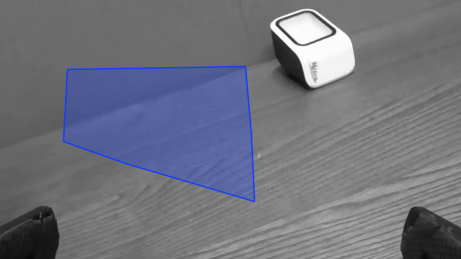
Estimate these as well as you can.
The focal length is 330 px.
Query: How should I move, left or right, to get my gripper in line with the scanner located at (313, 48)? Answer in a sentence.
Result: With respect to the fingers, the scanner located at (313, 48) is located on the right.
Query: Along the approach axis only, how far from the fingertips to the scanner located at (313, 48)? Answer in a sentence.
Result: The approach depth from the fingertips to the scanner located at (313, 48) is about 40.6 cm.
